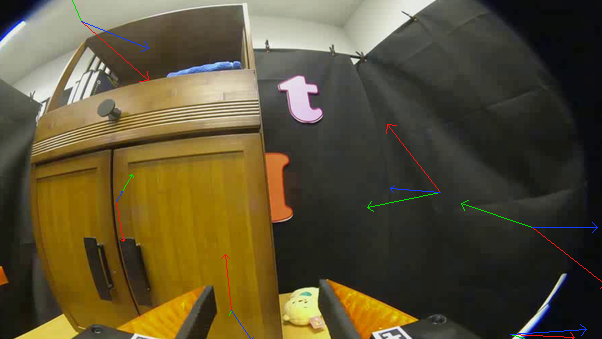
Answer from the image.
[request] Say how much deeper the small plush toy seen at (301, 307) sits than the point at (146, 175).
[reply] Roughly 12.1 inches farther from the camera.
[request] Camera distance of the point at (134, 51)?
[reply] About 20.5 inches.
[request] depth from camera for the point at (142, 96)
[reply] It's 13.1 inches away.
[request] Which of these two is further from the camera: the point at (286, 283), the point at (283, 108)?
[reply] the point at (283, 108)
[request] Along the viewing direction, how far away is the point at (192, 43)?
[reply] The depth is 23.5 inches.
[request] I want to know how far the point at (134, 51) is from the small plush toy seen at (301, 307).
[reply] Straight line: 48.9 inches.
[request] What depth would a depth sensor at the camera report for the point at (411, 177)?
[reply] It's about 38.1 inches away.
